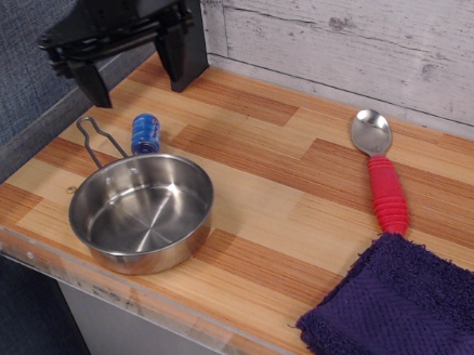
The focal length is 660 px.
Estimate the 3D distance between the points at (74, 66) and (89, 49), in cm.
1.9
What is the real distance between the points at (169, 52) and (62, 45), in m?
0.072
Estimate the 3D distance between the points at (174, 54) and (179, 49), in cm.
0.5
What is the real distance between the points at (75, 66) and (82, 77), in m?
0.011
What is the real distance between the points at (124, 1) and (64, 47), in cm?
5.5
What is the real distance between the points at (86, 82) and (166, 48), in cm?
5.9
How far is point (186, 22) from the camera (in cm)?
46.0
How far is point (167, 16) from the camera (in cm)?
44.7
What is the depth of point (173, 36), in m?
0.451
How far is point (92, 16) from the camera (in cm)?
41.4
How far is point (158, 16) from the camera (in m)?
0.453
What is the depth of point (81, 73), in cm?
43.8
